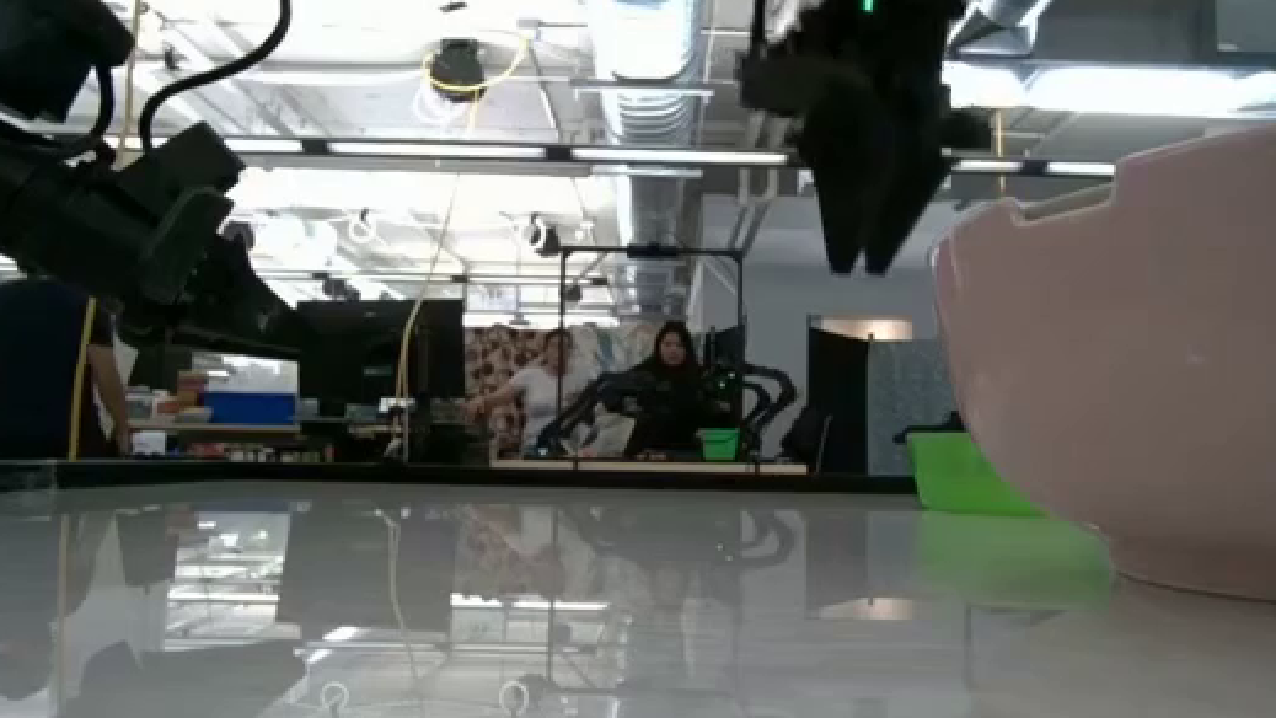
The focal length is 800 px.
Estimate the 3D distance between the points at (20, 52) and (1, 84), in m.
0.018
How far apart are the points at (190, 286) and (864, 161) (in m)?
0.346
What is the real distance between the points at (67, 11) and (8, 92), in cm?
4.9
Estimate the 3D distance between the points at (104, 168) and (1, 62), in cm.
5.9
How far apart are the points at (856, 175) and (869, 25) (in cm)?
7.4
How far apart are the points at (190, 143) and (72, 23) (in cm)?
7.2
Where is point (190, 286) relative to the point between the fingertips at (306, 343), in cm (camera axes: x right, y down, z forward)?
-2.3, -2.6, -7.9
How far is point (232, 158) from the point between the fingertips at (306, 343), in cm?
11.1
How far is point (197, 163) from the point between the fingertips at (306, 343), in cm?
11.4
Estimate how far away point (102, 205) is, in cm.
40.9
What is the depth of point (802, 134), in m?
0.401
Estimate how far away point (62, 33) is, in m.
0.395
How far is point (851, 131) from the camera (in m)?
0.384
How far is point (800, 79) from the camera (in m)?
0.357
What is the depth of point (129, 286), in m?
0.373
